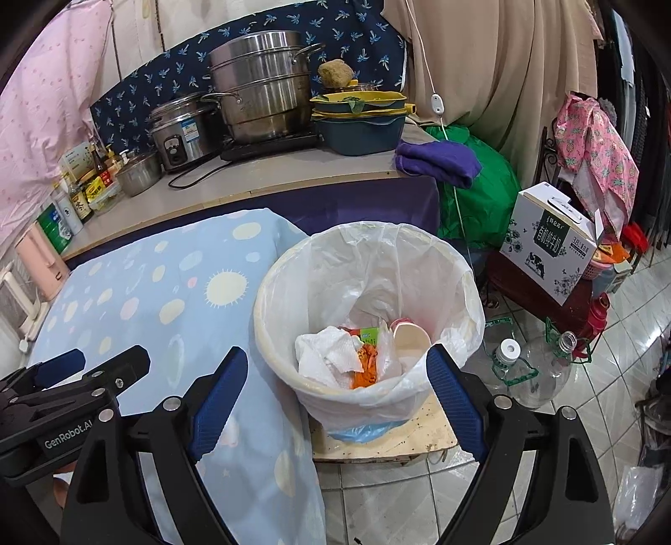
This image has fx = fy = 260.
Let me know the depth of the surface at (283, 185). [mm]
485 mm
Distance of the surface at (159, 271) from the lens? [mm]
380 mm
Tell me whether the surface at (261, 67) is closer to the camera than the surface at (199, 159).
yes
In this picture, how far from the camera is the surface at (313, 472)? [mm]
264 mm
